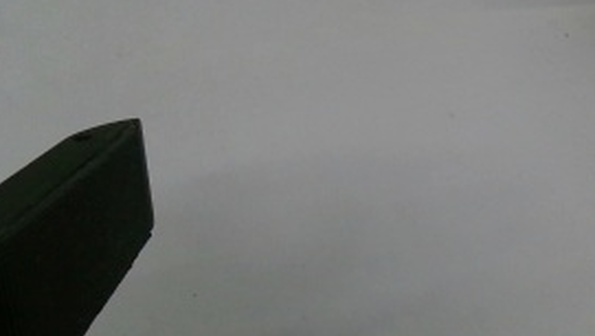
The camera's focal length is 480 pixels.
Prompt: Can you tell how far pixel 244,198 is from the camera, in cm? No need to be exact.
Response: 16 centimetres.

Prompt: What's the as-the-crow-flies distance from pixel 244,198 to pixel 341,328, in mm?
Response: 51 millimetres.

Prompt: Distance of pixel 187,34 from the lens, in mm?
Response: 197 millimetres.

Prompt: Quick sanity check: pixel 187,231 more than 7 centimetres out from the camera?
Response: Yes.

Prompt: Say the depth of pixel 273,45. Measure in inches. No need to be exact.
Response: 8 inches.

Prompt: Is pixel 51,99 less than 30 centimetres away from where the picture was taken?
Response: Yes.

